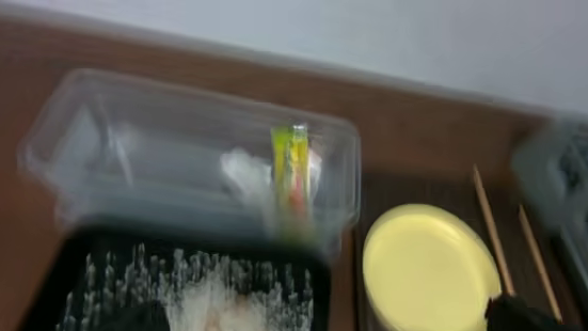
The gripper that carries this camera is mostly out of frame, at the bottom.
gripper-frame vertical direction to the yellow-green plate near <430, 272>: down
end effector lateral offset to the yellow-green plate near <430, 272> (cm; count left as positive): -14
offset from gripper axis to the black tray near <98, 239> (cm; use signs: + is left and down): 24, 14
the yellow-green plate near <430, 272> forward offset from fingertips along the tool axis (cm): 29
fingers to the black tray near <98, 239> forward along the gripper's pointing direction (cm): 24
